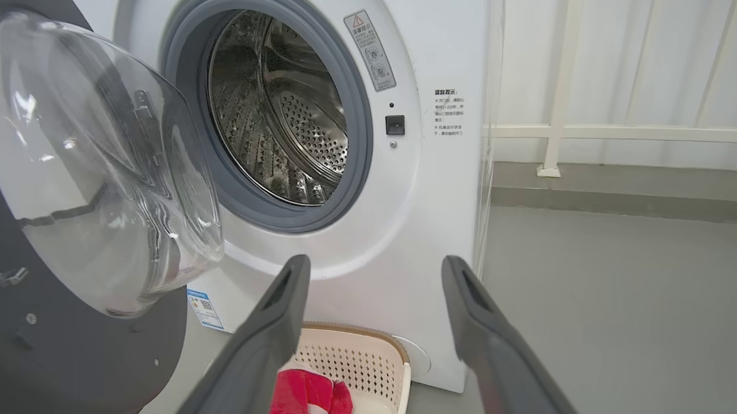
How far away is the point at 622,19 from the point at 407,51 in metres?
1.17

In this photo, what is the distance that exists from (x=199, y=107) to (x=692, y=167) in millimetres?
1566

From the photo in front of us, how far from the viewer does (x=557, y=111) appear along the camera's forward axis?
1165 mm

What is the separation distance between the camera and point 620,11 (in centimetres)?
109.1

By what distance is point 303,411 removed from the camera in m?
0.44

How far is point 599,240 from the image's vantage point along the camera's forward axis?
3.182 ft

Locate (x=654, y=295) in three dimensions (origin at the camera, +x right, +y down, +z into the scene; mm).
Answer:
(663, 203, 744)

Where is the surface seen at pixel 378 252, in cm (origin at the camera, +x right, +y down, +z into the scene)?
(1.3, 6.5, 46.5)

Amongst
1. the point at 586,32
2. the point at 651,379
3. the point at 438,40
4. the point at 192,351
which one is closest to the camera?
the point at 438,40

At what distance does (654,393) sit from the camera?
1.735ft

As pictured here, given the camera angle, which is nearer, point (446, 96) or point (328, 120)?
point (446, 96)

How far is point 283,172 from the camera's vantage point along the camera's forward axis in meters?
0.83

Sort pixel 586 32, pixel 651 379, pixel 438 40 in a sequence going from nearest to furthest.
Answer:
pixel 438 40
pixel 651 379
pixel 586 32

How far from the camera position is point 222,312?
0.69m

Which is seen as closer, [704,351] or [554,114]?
[704,351]

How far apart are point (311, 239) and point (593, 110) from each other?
1.20 metres

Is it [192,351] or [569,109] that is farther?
[569,109]

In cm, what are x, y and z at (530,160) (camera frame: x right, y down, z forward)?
(64.3, -18.2, 135.3)

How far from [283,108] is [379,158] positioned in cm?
52.4

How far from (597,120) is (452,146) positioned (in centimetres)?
115.6

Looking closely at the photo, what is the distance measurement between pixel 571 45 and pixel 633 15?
232 mm

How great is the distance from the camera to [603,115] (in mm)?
1213

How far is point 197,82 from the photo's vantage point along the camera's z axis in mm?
536
